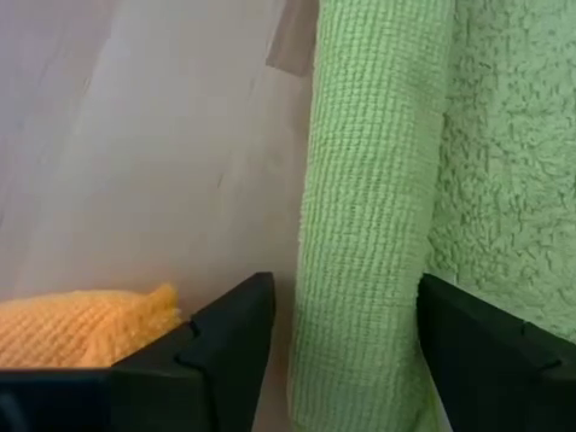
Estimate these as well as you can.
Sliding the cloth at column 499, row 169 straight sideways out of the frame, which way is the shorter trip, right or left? right
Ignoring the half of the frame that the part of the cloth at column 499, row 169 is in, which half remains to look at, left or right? left
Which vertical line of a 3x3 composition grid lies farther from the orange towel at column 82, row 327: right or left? right
